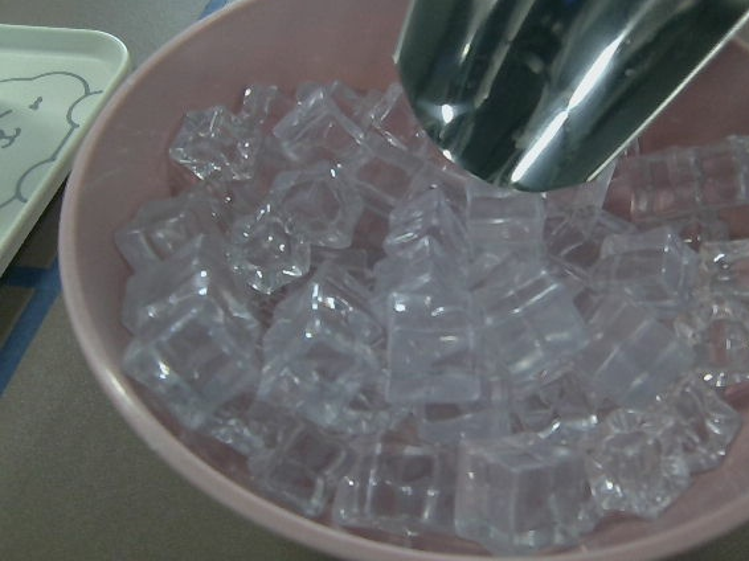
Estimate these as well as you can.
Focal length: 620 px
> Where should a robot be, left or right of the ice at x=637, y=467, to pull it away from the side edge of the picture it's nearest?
Left.
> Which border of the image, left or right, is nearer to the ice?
Right.
